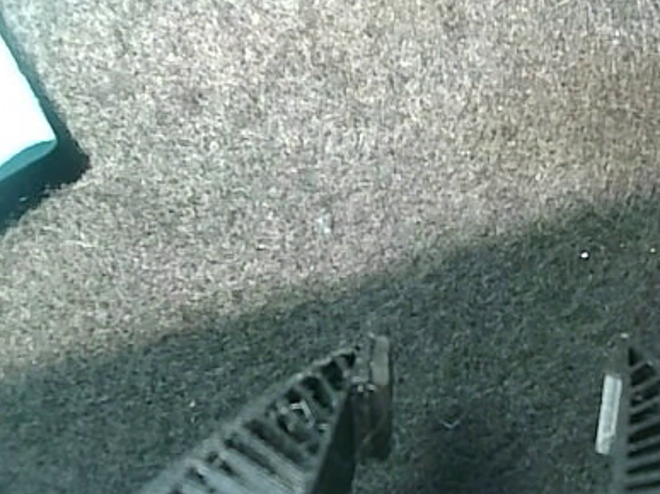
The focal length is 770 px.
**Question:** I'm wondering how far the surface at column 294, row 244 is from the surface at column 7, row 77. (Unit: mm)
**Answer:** about 75mm

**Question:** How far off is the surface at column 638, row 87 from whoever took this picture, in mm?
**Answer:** about 159mm

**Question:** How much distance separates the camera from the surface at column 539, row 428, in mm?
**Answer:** about 160mm

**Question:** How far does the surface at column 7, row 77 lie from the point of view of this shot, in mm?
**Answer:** about 183mm

